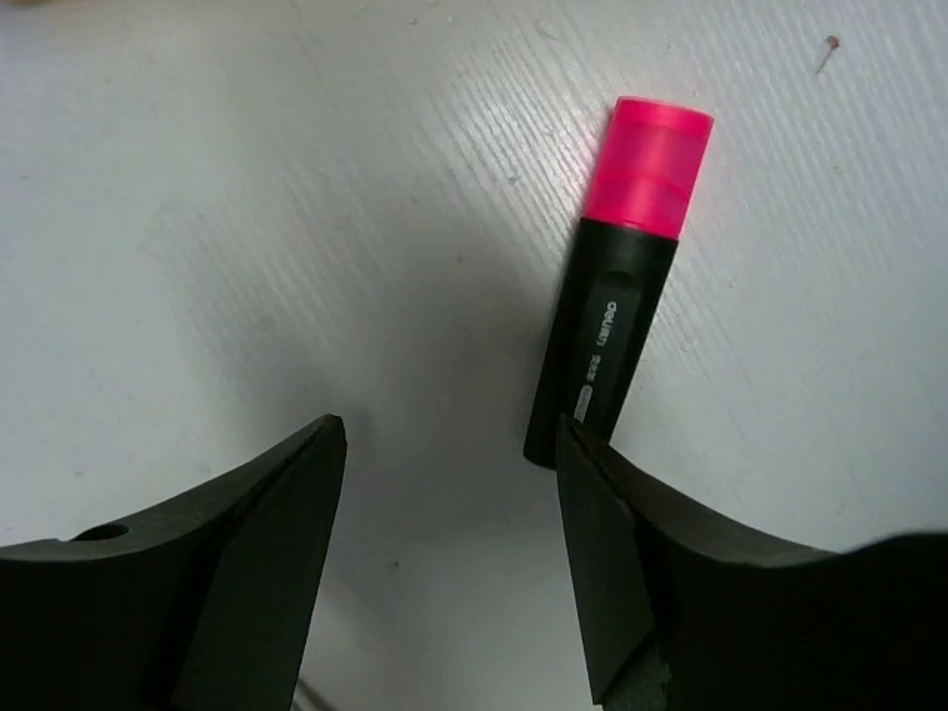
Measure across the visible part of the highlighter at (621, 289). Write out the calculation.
Physical size ≈ 2.6 cm
Endpoints: (566, 273), (658, 300)
Size in pixels = √((658 - 566)² + (300 - 273)²) = 96 px
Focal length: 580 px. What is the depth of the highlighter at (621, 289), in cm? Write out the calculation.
Depth = focal length × physical size / size in pixels = 580 × 2.6 / 96 = 15.7 cm
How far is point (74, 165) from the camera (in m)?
0.171
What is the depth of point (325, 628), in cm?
20.2
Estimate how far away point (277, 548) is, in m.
0.100
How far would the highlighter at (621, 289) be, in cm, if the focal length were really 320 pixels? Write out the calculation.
Depth = focal length × physical size / size in pixels = 320 × 2.6 / 96 = 8.7 cm
